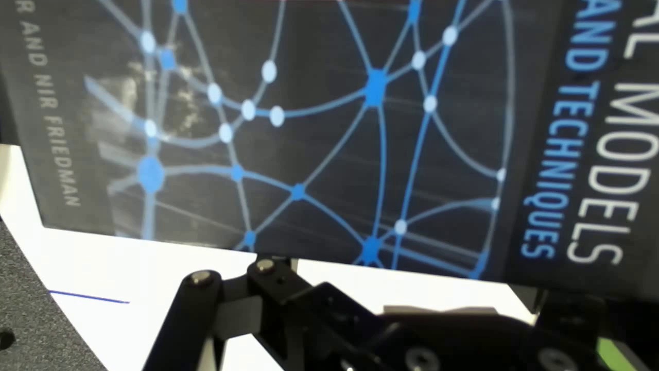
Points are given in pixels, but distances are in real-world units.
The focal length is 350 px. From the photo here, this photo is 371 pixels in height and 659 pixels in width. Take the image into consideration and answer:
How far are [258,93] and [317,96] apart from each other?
0.049 feet

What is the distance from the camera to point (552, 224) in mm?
84

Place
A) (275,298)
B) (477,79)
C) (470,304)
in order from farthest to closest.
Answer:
(470,304), (275,298), (477,79)

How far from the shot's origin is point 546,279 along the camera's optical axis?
3.50 inches

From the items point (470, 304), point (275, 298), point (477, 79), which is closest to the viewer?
point (477, 79)

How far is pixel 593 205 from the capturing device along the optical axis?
8.1 centimetres

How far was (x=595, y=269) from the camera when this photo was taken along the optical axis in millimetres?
86

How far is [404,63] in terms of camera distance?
7.8 cm

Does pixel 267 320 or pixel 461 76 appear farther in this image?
pixel 267 320

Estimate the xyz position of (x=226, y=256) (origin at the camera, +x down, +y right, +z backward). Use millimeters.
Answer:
(43, -59, -212)

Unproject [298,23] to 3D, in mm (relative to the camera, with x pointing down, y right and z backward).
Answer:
(-36, -6, -79)

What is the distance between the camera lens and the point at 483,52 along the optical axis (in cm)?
7.5

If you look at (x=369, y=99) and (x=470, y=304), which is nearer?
(x=369, y=99)

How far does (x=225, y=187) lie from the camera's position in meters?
0.10

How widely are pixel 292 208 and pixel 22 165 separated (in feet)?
0.71

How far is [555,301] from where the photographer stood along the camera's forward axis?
89mm

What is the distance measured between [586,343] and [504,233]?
0.03 m

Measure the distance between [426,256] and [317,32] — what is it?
61 millimetres

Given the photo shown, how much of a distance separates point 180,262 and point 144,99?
0.15 m

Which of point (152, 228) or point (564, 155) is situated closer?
point (564, 155)

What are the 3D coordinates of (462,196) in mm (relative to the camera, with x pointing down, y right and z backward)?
(3, 33, -86)

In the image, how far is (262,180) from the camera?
0.09 meters

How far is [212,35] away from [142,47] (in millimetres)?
19
